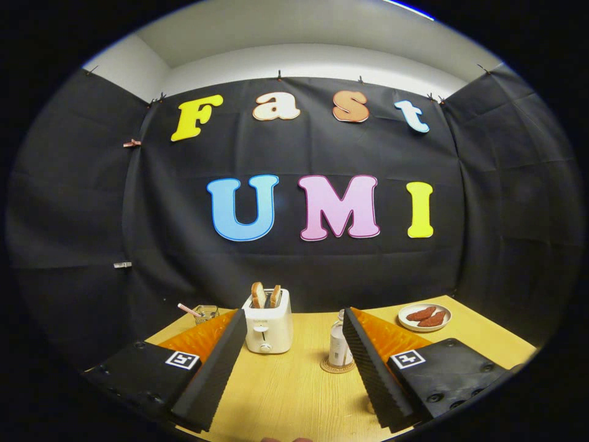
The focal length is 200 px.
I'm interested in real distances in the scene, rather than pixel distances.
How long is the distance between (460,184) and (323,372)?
1.304 m

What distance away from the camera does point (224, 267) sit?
0.810 m

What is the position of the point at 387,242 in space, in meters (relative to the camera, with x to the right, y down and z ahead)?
(0.424, 0.108, 0.846)

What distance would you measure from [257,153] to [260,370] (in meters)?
0.926

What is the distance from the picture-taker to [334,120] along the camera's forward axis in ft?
2.953

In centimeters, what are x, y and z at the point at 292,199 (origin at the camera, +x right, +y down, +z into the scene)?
(-0.7, -10.3, 84.4)

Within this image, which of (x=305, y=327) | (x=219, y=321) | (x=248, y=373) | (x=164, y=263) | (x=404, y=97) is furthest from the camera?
(x=404, y=97)

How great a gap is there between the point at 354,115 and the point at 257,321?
113.4cm

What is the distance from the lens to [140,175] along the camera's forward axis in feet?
2.765

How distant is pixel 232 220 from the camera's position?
829 mm

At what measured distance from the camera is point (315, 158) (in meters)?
0.869

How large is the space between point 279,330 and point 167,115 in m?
1.386

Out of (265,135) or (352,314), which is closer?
(352,314)

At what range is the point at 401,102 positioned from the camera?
94.6 centimetres

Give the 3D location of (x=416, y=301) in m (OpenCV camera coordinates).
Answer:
(0.641, 0.478, 0.838)

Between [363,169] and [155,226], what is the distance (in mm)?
1048

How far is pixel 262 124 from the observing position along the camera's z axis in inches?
34.92

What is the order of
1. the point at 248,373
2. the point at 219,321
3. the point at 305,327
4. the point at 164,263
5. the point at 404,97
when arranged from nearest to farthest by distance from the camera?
the point at 219,321, the point at 248,373, the point at 305,327, the point at 164,263, the point at 404,97

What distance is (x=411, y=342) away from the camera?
7.6 cm

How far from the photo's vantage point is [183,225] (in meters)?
0.820

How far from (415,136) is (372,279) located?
0.940 meters

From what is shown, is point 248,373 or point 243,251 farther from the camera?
point 243,251

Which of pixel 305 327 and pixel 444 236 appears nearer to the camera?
pixel 305 327
